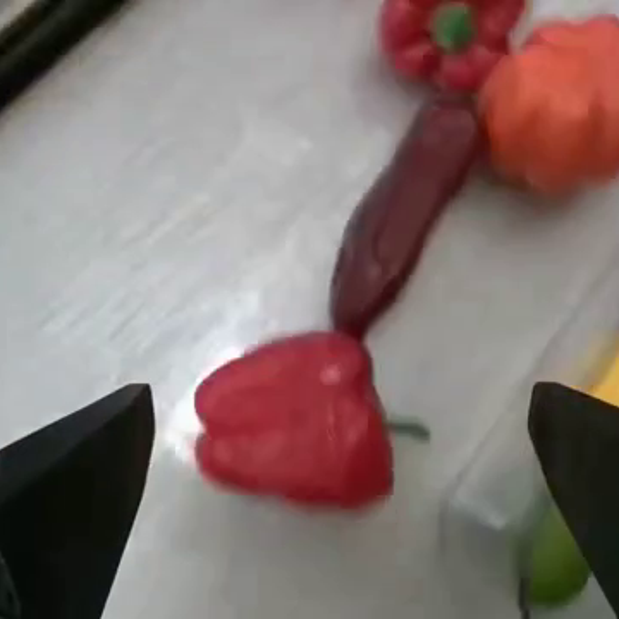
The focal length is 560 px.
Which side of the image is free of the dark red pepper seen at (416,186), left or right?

left

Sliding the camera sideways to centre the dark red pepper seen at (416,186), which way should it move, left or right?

right

